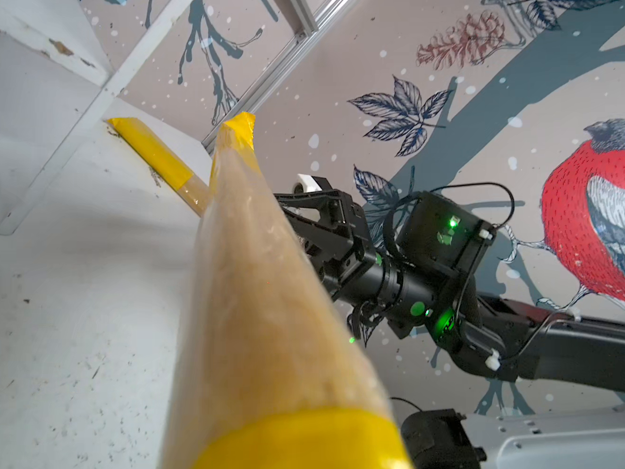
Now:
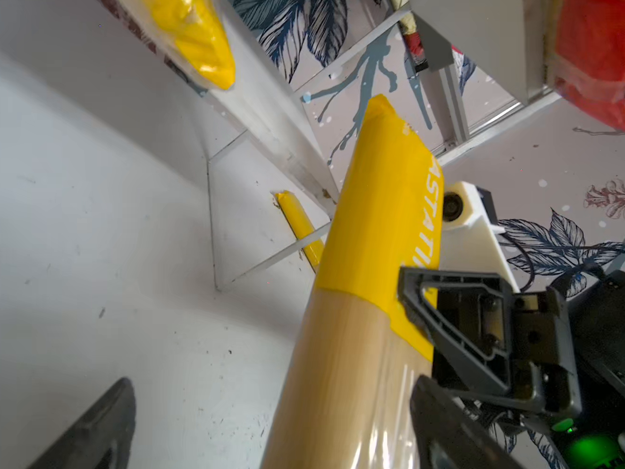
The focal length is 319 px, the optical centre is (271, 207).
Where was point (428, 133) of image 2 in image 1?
[276, 27]
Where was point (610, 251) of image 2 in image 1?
[440, 99]
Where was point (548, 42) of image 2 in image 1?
out of view
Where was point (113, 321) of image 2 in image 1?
out of view
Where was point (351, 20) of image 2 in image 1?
out of view
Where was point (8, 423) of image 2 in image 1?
out of view
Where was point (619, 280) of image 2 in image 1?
moved
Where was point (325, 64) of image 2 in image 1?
out of view
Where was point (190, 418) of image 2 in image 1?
out of view
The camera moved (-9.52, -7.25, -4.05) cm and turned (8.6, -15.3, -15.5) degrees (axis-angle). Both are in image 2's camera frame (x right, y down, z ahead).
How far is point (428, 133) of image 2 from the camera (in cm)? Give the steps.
Same point in image 1: (276, 27)
Lens distortion: small, but non-square pixels can throw off triangulation
Depth ≈ 85.4 cm
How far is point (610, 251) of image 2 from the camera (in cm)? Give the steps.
Same point in image 1: (440, 99)
Lens distortion: small, but non-square pixels can throw off triangulation
Depth ≈ 62.1 cm
